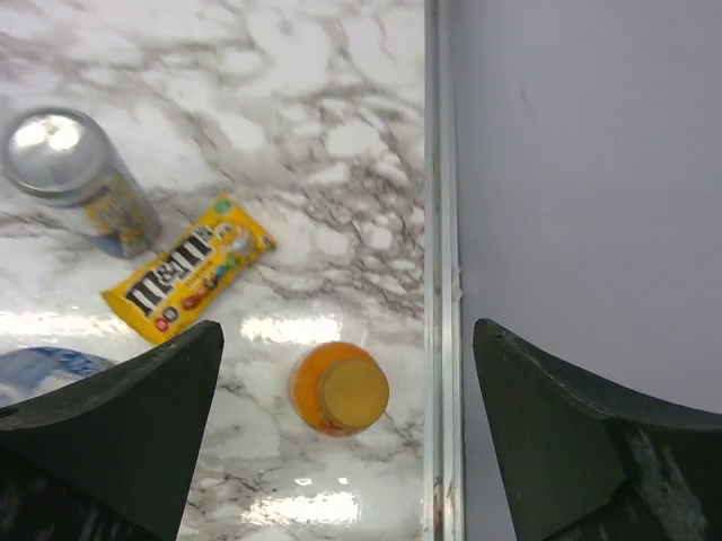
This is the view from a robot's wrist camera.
From the end effector fingertips to the yellow candy pack at column 166, row 293 it is 22.9 centimeters.
